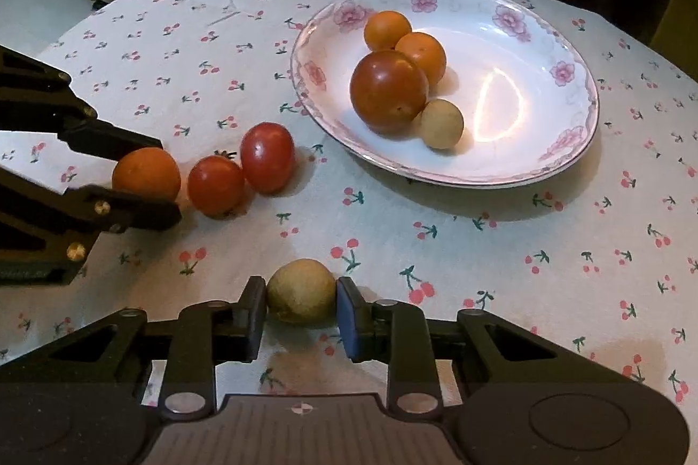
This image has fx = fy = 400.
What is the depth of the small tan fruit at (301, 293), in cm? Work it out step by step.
Real span: about 2.5 cm
Endpoints: (301, 259), (301, 326)
Span in the image = 326 - 259 = 67 px
Depth = focal length * real span / span in the image = 400 * 2.5 / 67 = 14.9 cm
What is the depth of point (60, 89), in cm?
16.6
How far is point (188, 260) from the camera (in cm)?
18.7
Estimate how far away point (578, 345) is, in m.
0.138
